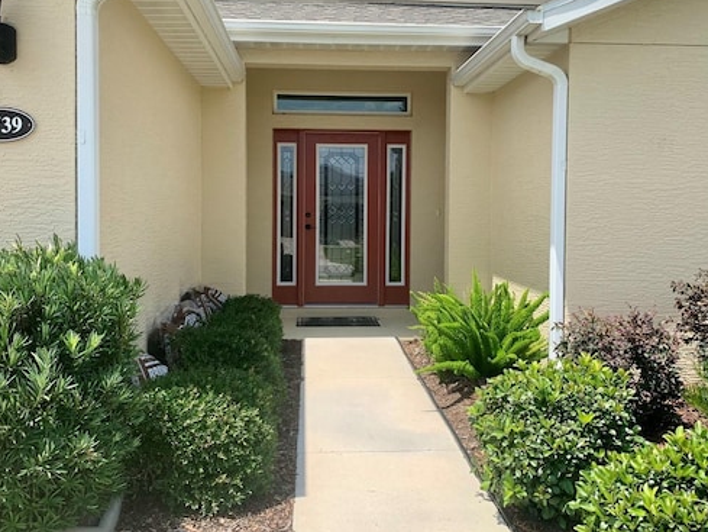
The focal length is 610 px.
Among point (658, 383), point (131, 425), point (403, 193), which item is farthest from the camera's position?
point (403, 193)

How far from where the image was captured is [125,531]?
10.2ft

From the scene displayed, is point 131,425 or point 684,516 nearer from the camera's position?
point 684,516

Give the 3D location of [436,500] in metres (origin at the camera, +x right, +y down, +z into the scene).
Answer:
(0.48, 1.34, 3.55)

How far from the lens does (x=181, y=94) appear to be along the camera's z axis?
6231mm

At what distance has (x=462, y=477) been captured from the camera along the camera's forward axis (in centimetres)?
383

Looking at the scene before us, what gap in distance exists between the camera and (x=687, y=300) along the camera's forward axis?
4.74 meters

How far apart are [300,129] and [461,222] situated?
274cm

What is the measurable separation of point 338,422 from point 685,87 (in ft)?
13.1

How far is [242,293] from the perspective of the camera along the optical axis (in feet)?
24.8

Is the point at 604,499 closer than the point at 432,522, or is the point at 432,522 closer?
the point at 604,499

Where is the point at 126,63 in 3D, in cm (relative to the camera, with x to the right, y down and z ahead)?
(-166, -148, 441)

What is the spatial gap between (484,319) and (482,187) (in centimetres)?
254

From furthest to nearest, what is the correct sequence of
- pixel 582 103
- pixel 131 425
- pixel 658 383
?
pixel 582 103, pixel 658 383, pixel 131 425

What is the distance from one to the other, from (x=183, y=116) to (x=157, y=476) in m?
4.11

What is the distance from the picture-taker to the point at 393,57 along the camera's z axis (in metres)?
7.04

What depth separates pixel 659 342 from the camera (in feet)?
13.7

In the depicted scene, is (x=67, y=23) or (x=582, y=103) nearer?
(x=67, y=23)

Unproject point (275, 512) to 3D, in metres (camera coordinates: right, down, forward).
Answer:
(-0.42, 1.33, 3.38)

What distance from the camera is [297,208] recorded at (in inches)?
343

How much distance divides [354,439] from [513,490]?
149 centimetres

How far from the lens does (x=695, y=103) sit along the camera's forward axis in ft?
16.6

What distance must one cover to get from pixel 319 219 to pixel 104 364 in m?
6.04
